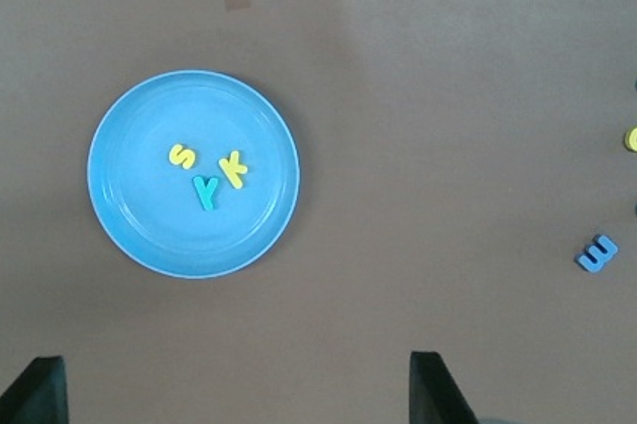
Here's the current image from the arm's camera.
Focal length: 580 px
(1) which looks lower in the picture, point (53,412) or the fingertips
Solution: In the picture, point (53,412) appears lower than the fingertips.
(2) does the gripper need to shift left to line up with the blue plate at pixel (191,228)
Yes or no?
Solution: Yes
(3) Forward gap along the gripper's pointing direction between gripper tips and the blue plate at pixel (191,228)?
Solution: That'd be 0.398 meters.
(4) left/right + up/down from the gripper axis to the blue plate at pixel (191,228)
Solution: It's 0.074 meters left and 0.053 meters down.
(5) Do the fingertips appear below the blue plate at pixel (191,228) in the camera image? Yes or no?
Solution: Yes.
